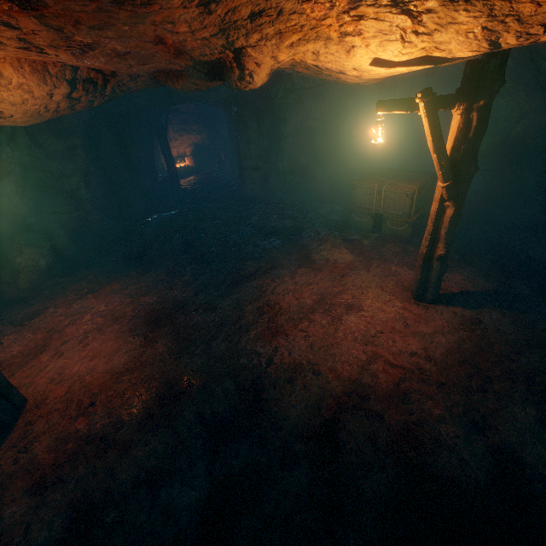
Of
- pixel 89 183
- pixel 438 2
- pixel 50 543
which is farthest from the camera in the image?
pixel 89 183

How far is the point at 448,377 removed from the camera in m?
4.86

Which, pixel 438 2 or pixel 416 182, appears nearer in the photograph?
pixel 438 2

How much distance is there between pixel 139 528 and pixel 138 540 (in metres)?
0.11

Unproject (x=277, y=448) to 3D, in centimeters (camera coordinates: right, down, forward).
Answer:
(7, 267, 416)

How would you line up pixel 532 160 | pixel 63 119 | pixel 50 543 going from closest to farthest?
pixel 50 543, pixel 532 160, pixel 63 119

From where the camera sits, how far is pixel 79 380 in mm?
5559

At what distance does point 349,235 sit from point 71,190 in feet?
35.2

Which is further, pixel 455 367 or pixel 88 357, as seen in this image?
pixel 88 357

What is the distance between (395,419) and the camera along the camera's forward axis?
14.4 feet

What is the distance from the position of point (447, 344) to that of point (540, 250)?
15.2 feet

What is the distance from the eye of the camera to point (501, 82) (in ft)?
13.2

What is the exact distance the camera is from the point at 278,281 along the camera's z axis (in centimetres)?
757

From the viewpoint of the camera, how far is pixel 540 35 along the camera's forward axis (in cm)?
286

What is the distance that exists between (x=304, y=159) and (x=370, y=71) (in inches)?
311

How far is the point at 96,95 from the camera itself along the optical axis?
5906 millimetres

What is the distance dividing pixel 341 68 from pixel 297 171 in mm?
8122

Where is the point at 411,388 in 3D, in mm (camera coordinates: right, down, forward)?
(2414, 2013, 4754)

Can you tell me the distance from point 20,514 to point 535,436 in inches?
287

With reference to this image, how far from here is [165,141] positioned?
16.1 meters

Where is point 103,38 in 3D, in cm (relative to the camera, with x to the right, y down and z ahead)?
(-213, -294, 343)

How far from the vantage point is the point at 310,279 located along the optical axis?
7.65m

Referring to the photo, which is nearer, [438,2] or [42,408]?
[438,2]
